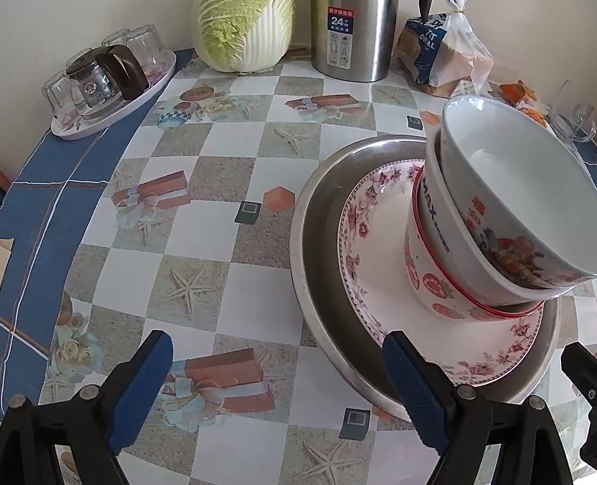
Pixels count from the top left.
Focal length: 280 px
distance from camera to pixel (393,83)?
36.2 cm

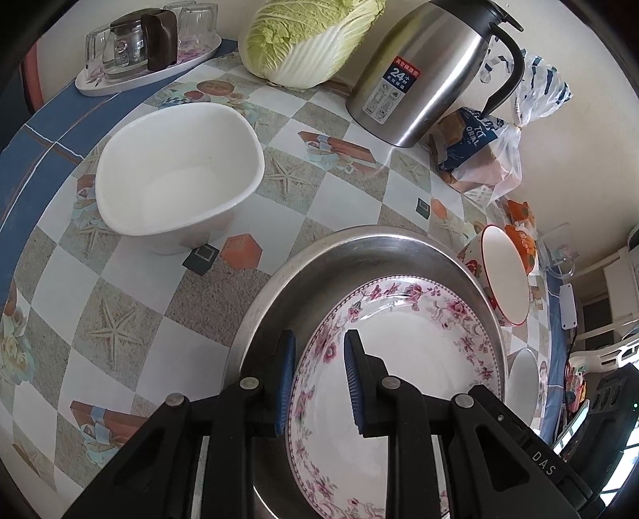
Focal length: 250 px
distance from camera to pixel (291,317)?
12.1 cm

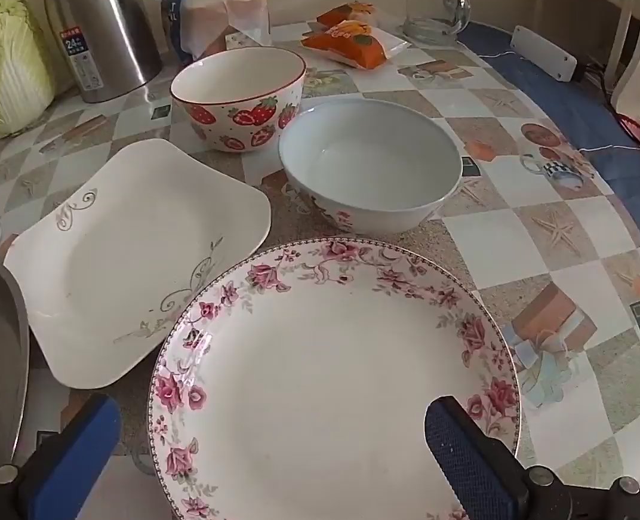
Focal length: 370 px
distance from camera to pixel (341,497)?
14.4 cm

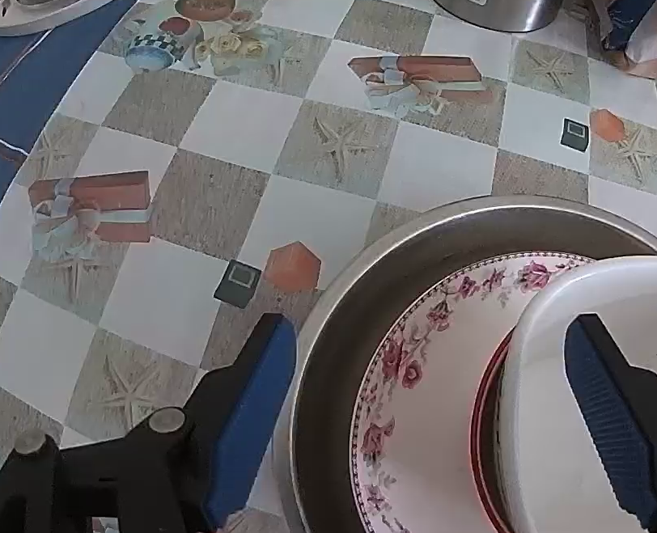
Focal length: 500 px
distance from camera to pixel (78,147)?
30.1 cm

